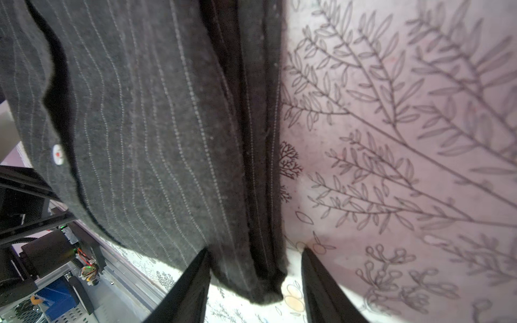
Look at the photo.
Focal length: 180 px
**Question:** Calculate the tool-frame translation, excluding approach, that aligns the gripper with the white button.
**Answer:** 11.6 centimetres left; 4.0 centimetres up

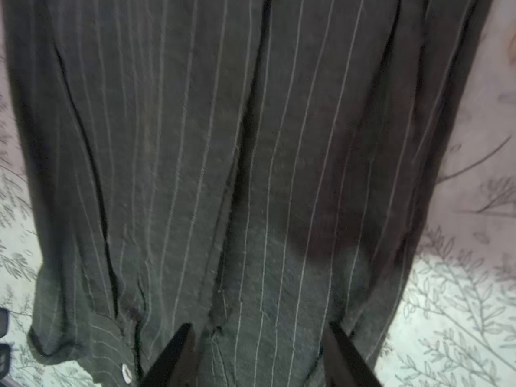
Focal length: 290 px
**Question:** Calculate the tool-frame translation, excluding approach, that aligns the gripper with the charcoal pinstripe shirt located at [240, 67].
**Answer:** 0.6 centimetres left; 7.1 centimetres up

